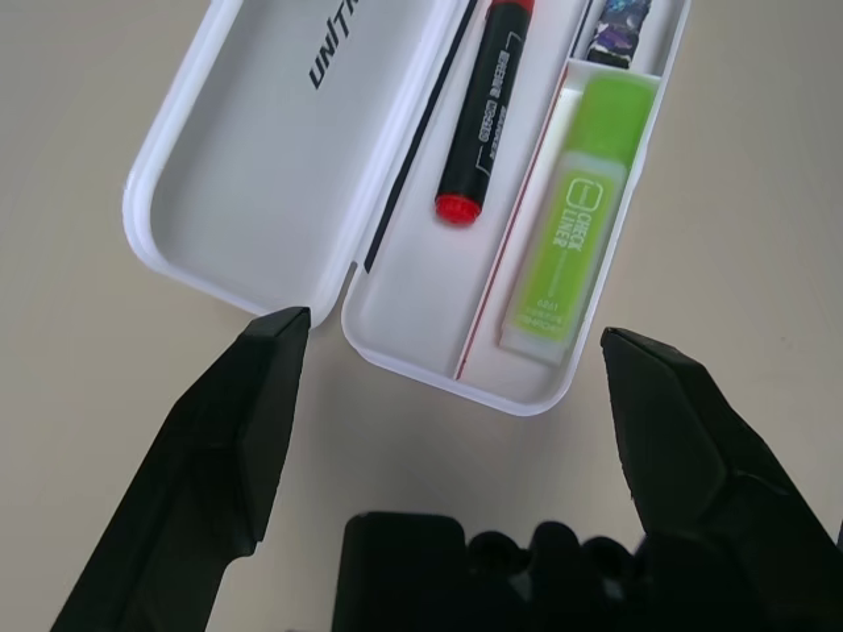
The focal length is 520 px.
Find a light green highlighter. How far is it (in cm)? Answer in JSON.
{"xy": [555, 286], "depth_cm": 18.5}
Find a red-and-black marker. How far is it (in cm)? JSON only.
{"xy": [476, 145], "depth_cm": 19.8}
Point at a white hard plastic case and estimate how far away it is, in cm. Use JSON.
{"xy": [279, 144], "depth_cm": 15.7}
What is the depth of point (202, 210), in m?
0.14
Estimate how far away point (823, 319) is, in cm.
17.7
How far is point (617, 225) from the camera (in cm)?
19.3
